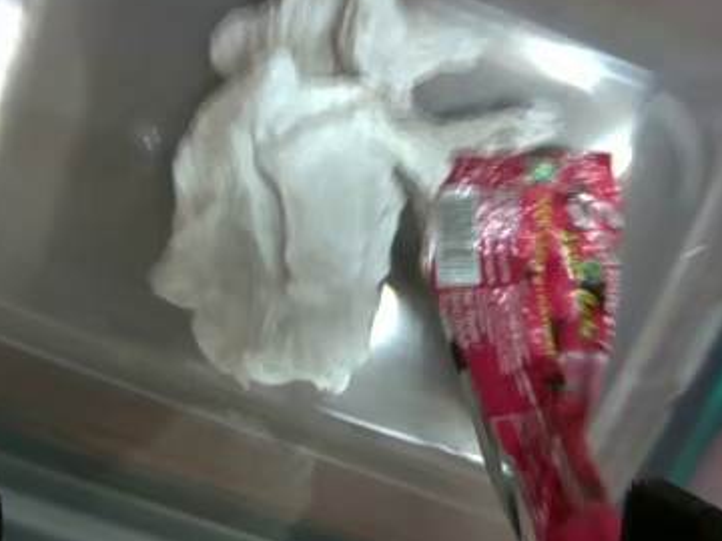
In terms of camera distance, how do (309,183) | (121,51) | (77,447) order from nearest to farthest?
(309,183), (121,51), (77,447)

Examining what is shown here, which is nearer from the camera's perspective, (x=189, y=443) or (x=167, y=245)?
(x=167, y=245)

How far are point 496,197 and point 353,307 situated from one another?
0.203 ft

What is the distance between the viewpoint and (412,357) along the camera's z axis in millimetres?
255

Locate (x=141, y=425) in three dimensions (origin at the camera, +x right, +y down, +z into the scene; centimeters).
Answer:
(-9.1, 6.4, 26.3)

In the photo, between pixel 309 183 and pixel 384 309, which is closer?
pixel 309 183

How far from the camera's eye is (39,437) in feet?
0.846

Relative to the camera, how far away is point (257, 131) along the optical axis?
0.199 metres

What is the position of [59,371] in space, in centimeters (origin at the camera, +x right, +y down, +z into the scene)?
(-12.2, 4.1, 25.5)

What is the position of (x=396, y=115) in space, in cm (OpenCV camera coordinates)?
(1.1, -5.0, 21.0)

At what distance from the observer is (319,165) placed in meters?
0.207

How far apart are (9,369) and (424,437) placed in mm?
169

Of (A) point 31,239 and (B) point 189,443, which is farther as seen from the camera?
(B) point 189,443

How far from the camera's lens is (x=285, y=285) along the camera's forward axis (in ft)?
0.713

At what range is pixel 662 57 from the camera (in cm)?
24.0

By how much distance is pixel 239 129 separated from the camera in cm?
19.8

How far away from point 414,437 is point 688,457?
0.356ft

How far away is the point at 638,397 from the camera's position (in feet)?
0.872

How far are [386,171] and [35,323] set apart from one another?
150mm

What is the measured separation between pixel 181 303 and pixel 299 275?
4.9 cm

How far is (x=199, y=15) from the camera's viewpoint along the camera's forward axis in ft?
0.750

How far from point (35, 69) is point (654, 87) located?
22.4cm

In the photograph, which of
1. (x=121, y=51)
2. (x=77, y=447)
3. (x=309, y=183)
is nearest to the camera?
(x=309, y=183)
